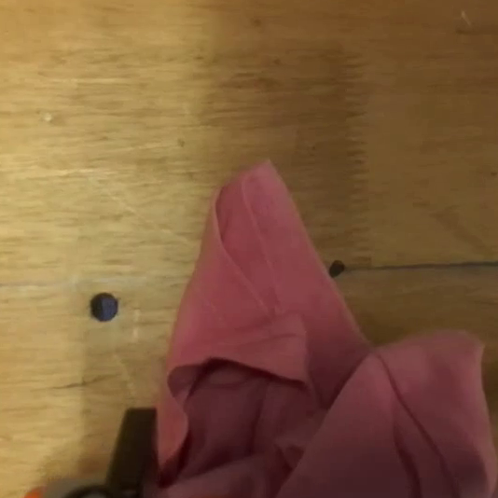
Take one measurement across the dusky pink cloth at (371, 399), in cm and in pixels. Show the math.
Physical size ~ 9.5 cm
Edges: (171, 335), (491, 438)
Apparent size = sqrt((491 - 171)**2 + (438 - 335)**2) = 336 px
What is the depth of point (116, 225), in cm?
22.3
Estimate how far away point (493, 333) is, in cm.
22.7
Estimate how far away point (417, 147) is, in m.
0.23
